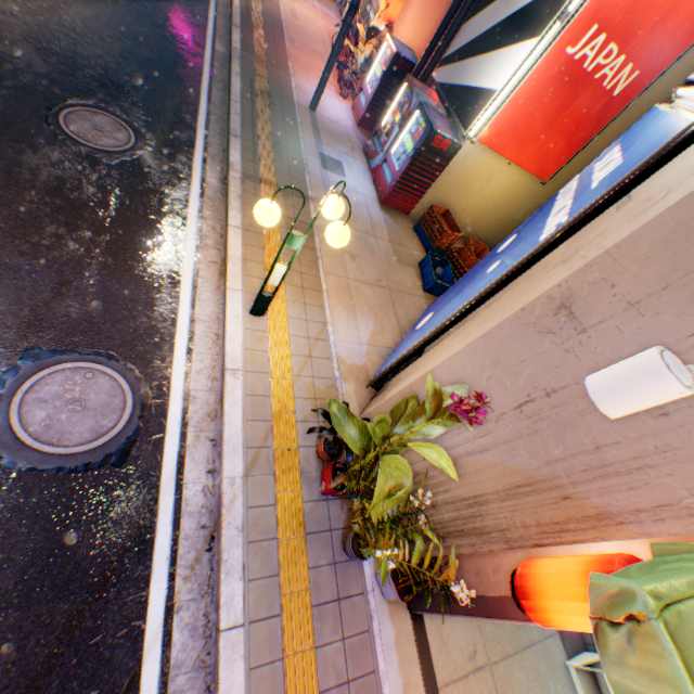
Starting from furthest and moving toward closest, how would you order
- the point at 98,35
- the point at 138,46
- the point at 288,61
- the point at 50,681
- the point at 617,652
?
the point at 288,61
the point at 138,46
the point at 98,35
the point at 50,681
the point at 617,652

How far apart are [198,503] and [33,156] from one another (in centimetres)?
547

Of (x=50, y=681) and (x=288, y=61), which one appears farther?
(x=288, y=61)

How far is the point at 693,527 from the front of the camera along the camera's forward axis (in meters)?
1.97

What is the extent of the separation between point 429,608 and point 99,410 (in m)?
4.31

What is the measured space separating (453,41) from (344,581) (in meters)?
11.0

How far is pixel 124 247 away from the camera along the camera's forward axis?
5.00 meters

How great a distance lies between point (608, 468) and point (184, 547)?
3.89 meters

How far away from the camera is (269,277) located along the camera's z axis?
15.0ft

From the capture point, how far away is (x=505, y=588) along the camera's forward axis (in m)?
3.17

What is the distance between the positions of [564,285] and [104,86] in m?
8.46

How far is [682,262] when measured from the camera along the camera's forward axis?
215 centimetres

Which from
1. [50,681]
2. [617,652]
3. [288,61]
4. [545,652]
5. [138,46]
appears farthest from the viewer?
[288,61]

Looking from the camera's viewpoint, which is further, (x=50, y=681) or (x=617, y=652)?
(x=50, y=681)

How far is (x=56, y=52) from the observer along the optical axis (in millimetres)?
6293

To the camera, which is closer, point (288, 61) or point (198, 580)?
point (198, 580)

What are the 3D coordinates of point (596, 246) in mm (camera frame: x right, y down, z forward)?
(1963, -788, 2725)

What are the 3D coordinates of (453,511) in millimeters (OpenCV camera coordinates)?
(1056, 1625, 3432)

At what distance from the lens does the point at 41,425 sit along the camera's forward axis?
3549 mm

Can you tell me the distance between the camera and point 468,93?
749 cm

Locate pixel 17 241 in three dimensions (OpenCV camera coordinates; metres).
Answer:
(-4.11, -1.32, 4.33)

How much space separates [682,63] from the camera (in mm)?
6898

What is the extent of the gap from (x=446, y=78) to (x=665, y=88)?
14.8 feet
